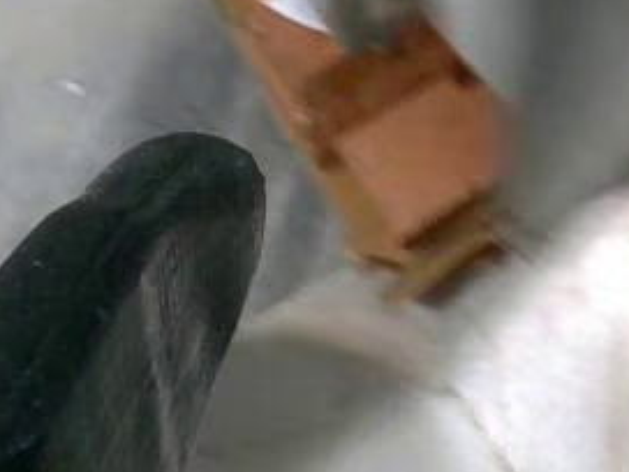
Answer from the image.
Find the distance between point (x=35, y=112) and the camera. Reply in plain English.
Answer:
The distance from the camera to point (x=35, y=112) is 85.1 centimetres.
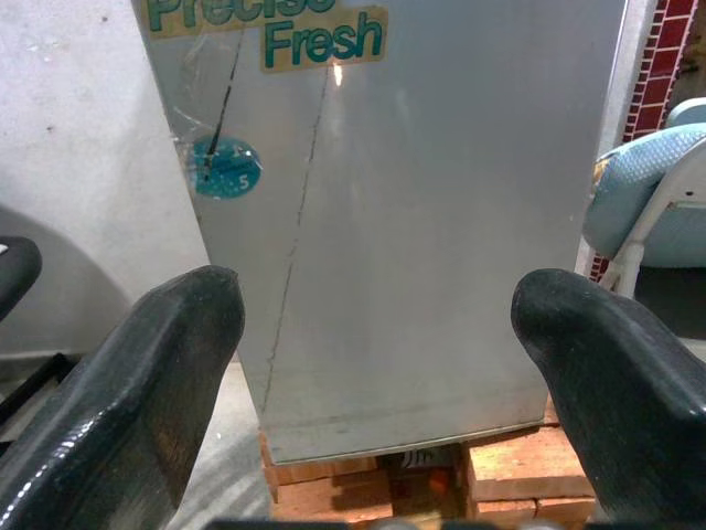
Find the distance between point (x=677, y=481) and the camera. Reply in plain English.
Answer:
The distance from the camera to point (x=677, y=481) is 6.0 centimetres.
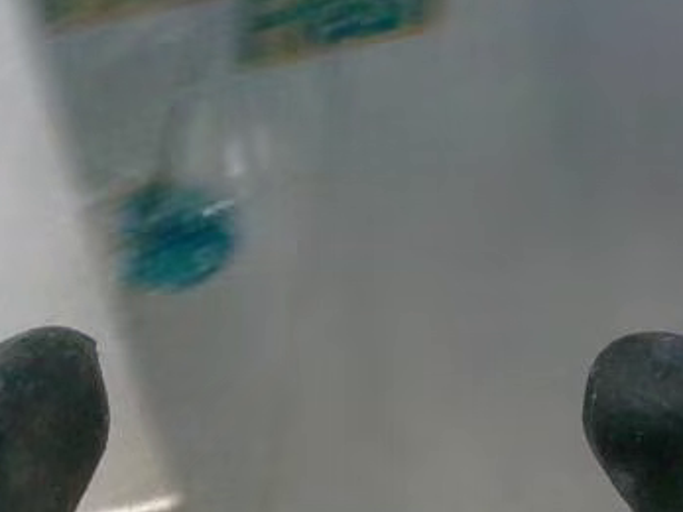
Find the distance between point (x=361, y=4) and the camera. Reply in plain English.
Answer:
The distance from the camera to point (x=361, y=4) is 43.5 centimetres.
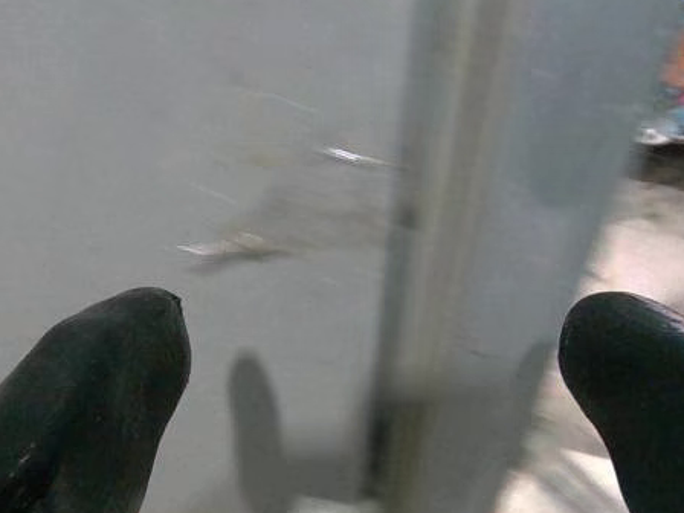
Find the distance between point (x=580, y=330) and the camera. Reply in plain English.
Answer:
The distance from the camera to point (x=580, y=330) is 9.6 centimetres.
